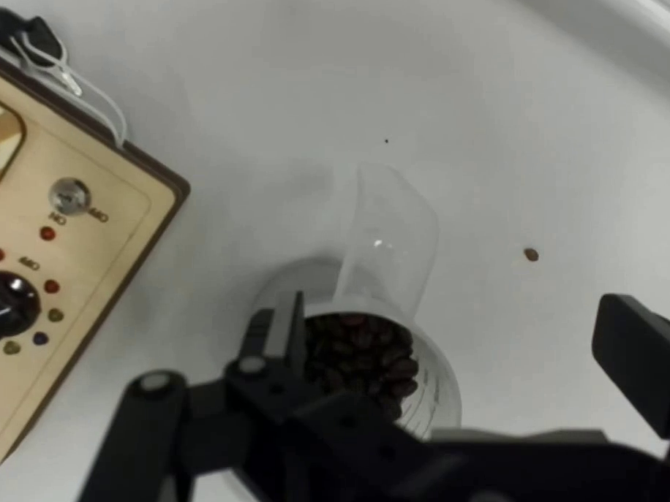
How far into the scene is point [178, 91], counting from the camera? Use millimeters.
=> 231mm
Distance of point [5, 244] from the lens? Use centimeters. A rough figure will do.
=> 21cm
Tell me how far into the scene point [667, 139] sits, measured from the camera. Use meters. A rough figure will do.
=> 0.25m
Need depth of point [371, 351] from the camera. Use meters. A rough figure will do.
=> 0.22m
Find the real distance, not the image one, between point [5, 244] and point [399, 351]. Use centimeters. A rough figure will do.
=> 16cm
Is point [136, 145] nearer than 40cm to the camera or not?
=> yes
